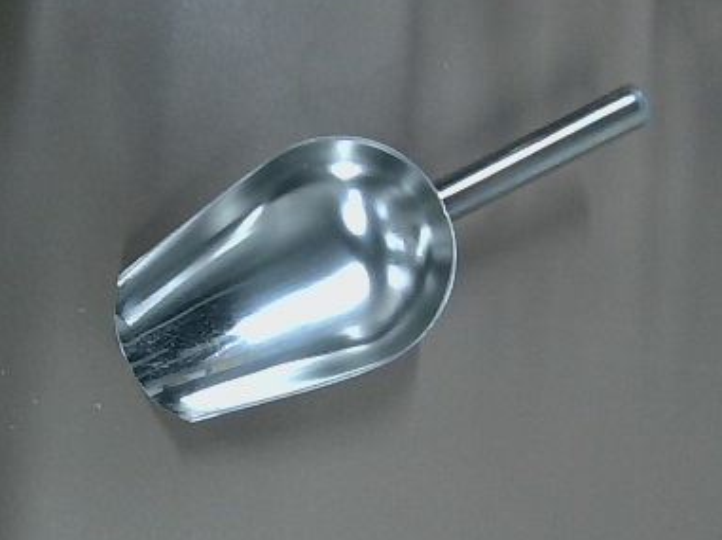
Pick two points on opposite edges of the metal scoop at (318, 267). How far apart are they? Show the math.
True size ≈ 21.6 cm
Edge pixels: (137, 378), (570, 114)
Size in the image = √((570 - 137)² + (378 - 114)²) = 507 px
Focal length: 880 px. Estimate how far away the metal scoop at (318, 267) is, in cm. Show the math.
Distance from the camera = focal length · true size / size in the image = 880 · 21.6 / 507 = 37.5 cm
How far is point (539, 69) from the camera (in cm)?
41.5
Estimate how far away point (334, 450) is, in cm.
39.8
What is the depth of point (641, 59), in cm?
42.1
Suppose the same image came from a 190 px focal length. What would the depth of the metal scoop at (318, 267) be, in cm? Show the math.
Distance from the camera = focal length · true size / size in the image = 190 · 21.6 / 507 = 8.1 cm
